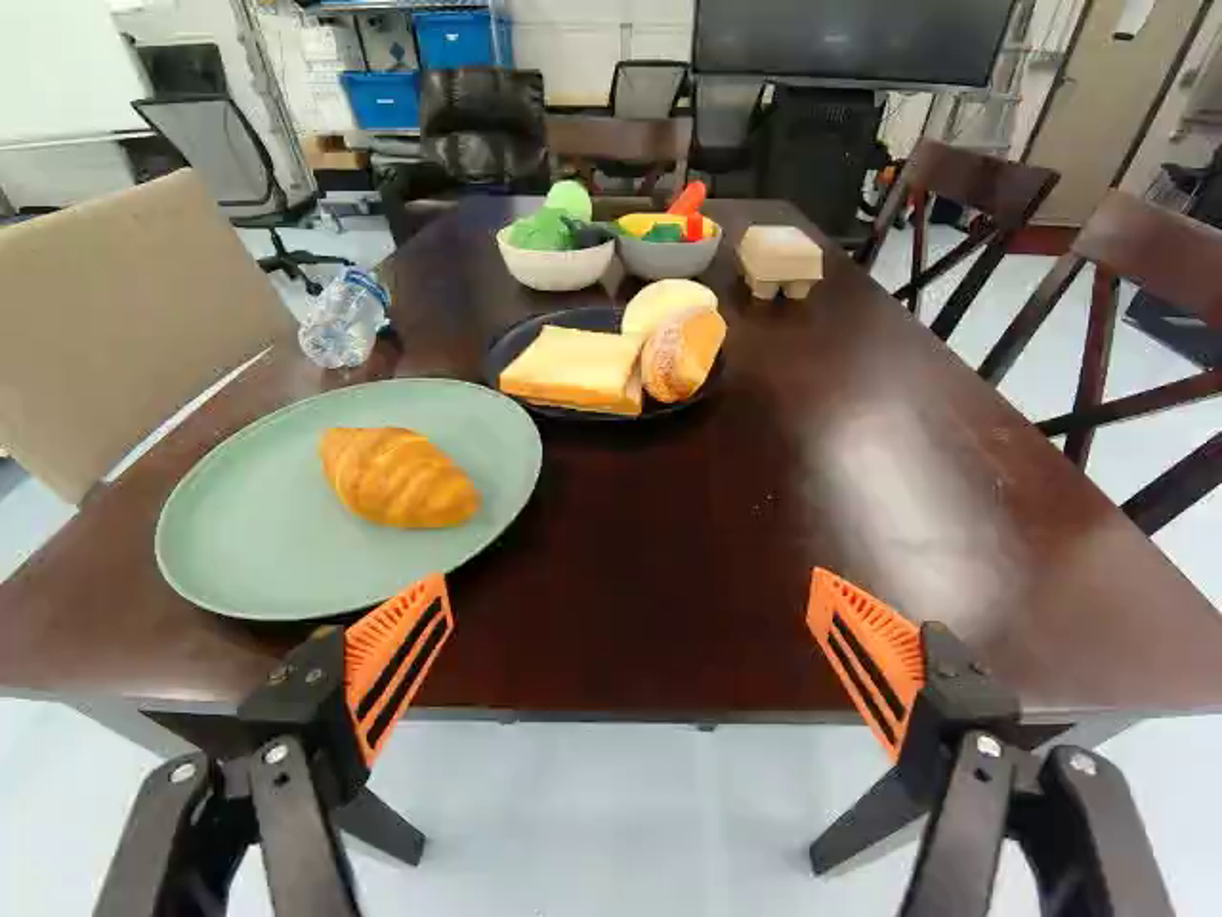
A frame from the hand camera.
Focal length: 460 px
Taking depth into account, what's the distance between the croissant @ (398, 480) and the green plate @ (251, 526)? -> Approx. 10.9 cm
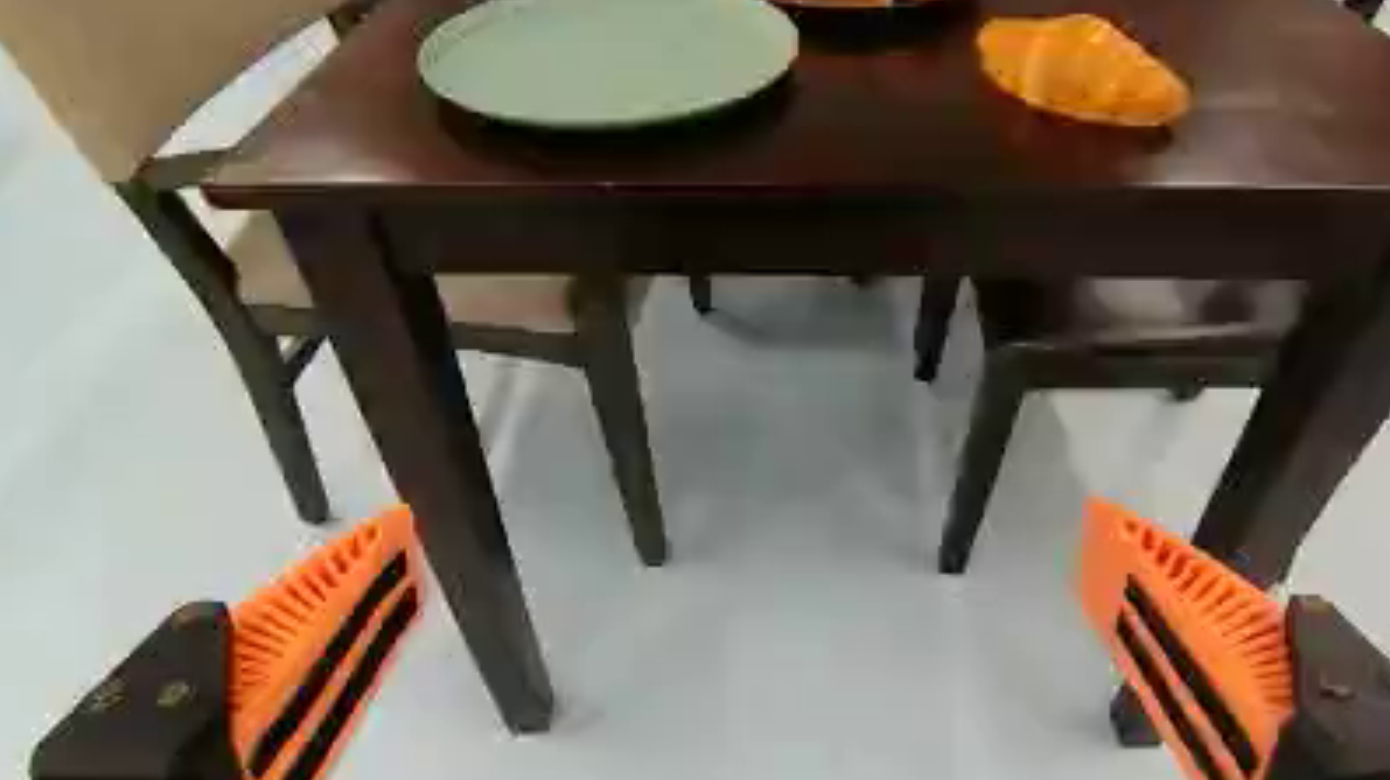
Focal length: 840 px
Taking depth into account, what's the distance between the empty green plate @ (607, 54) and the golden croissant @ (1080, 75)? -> Approx. 30.7 cm
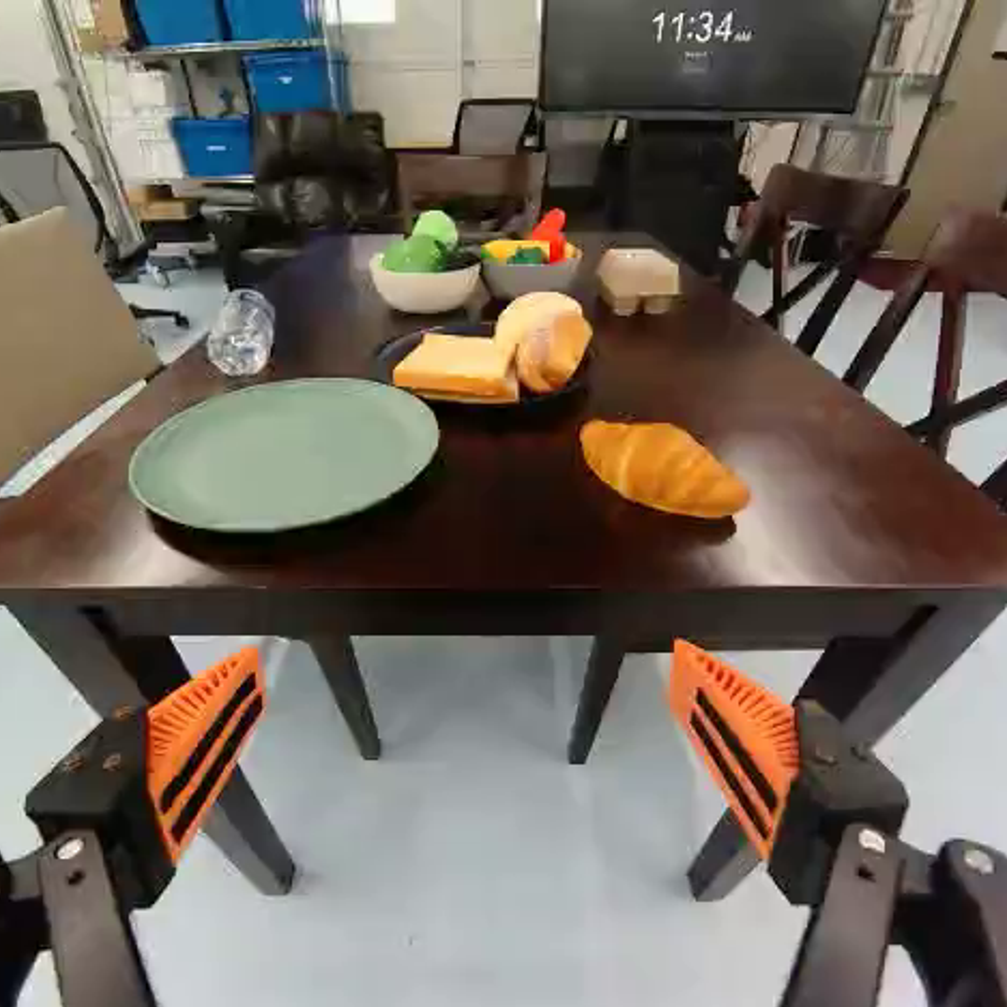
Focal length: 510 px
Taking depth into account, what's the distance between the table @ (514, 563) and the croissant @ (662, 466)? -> Approx. 13.4 cm
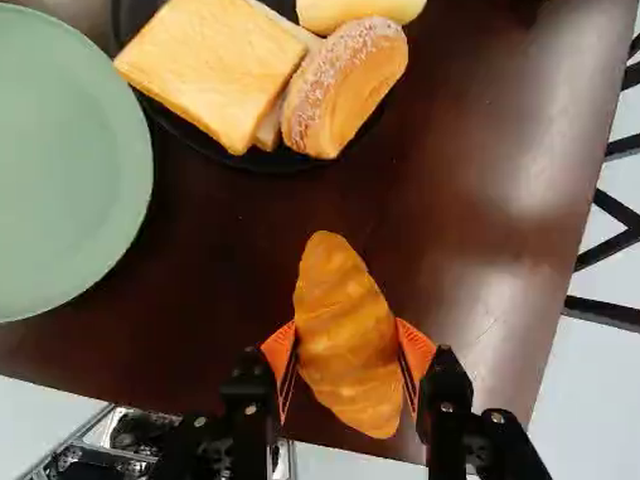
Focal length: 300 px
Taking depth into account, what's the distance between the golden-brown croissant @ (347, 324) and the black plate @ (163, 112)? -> Approx. 23.9 cm
